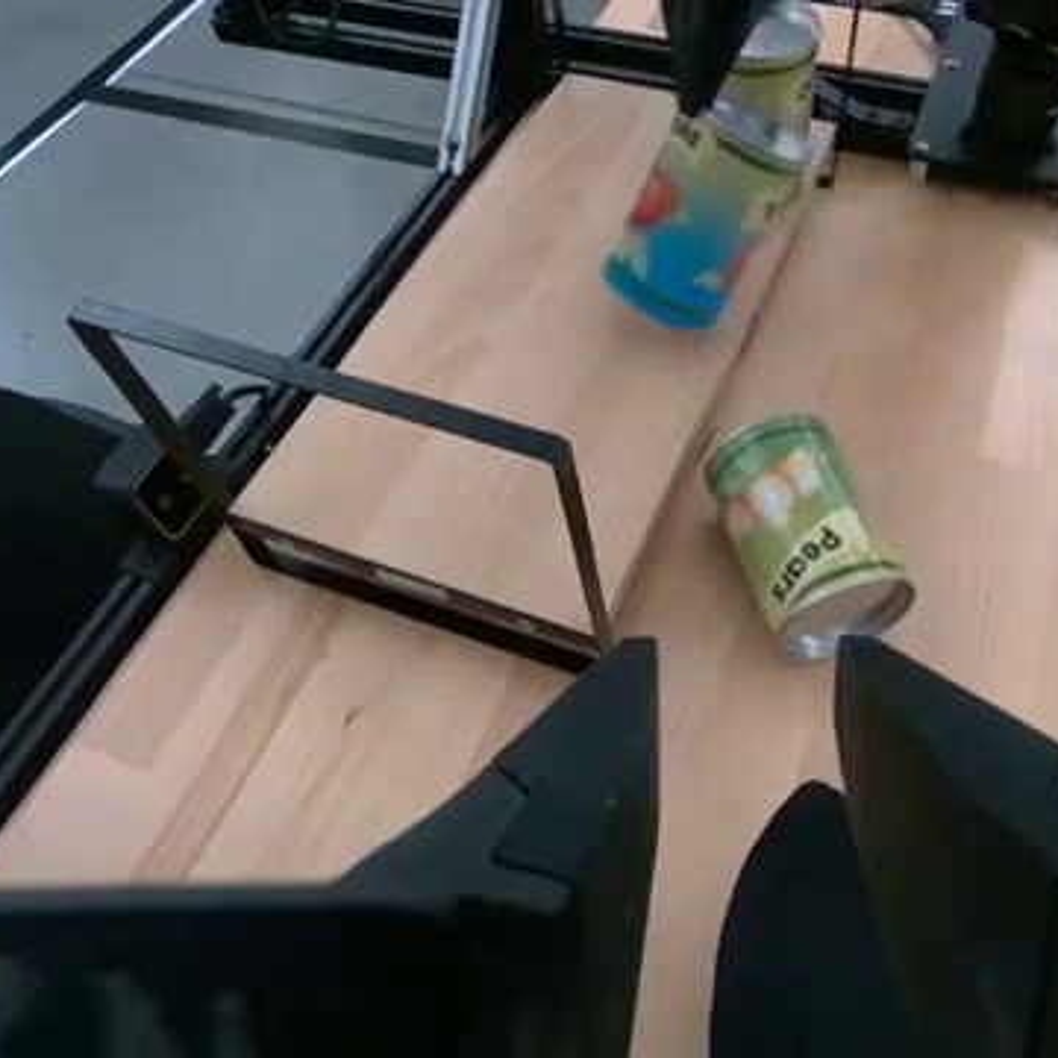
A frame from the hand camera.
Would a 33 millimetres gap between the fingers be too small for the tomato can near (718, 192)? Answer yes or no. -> Yes.
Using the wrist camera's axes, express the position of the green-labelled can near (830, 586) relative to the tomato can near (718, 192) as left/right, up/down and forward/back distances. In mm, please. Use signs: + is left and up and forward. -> -47, -179, -21
